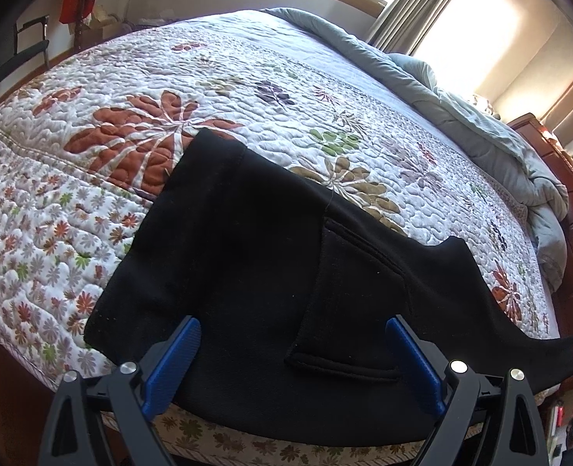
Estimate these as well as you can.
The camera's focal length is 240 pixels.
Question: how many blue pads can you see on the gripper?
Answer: There are two blue pads on the gripper.

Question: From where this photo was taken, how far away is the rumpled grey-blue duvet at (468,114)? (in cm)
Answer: 71 centimeters.

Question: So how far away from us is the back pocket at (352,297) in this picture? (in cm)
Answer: 14 centimeters.

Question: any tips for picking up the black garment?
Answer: Pinch a folded edge of the black fabric and lift slowly so the quilt underneath doesn't come with it.

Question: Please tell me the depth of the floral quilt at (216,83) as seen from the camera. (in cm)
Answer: 28 centimeters.

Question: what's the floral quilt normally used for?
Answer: covering a bed for warmth

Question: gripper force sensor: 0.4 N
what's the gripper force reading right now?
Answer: The gripper force sensor reads 0.4 N.

